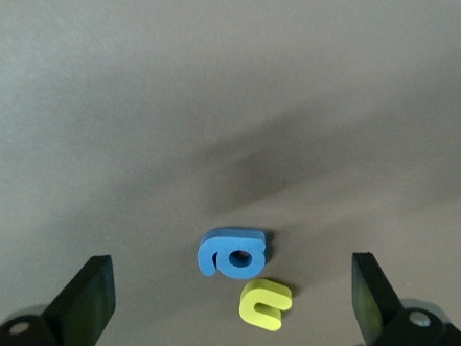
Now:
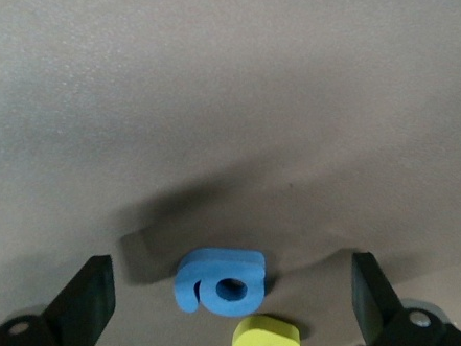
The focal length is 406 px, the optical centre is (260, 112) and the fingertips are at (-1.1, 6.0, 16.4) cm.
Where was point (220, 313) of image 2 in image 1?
[232, 276]
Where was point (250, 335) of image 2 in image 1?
[254, 292]
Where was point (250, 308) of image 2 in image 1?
[254, 273]
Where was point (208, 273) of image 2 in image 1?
[223, 246]
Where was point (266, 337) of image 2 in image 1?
[266, 294]
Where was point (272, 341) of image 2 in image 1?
[271, 297]
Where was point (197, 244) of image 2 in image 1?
[208, 217]
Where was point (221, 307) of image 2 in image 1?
[232, 272]
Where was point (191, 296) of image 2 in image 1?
[210, 264]
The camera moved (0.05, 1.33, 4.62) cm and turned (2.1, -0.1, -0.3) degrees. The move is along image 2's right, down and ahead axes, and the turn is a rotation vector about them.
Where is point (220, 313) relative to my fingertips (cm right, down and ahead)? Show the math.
In image 1: (232, 276)
Lens distortion: small
With the camera's turn undone = (232, 276) rotated by (-2.1, 0.1, 0.3) degrees = (231, 293)
Disparity in y = 293 - 313 = -20 px
Pixels from centre = 293 - 112 = 181 px
Depth = (focal length * move down - pixels from centre * move ahead) / disparity = (406 * 1.33 - 181 * 4.62) / (-20) = (539.98 - 836.22) / (-20) = -296.24 / (-20) = 14.8 cm
Right of the camera = (x - centre x) * depth / focal length = (220 - 260) * 14.8 / 406 = -1.5 cm
Down from the camera = (y - centre y) * depth / focal length = (313 - 112) * 14.8 / 406 = 7.3 cm
Offset = (right, down, depth) - fingertips = (-1.5, 7.3, 14.8) - (-1.1, 6.0, 16.4) = (-0.4, 1.3, -1.6) cm
If I closed now, would that point be between the fingertips? maybe
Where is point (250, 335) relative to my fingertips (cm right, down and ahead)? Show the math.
In image 1: (254, 292)
Lens distortion: small
With the camera's turn undone = (254, 292) rotated by (-2.1, 0.1, 0.3) degrees = (254, 310)
Disparity in y = 310 - 335 = -25 px
Pixels from centre = 310 - 112 = 198 px
Depth = (focal length * move down - pixels from centre * move ahead) / disparity = (406 * 1.33 - 198 * 4.62) / (-25) = (539.98 - 914.76) / (-25) = -374.78 / (-25) = 15.0 cm
Right of the camera = (x - centre x) * depth / focal length = (250 - 260) * 15.0 / 406 = -0.4 cm
Down from the camera = (y - centre y) * depth / focal length = (335 - 112) * 15.0 / 406 = 8.2 cm
Offset = (right, down, depth) - fingertips = (-0.4, 8.2, 15.0) - (-1.1, 6.0, 16.4) = (0.7, 2.2, -1.4) cm
If I closed now, would that point be between the fingertips? no
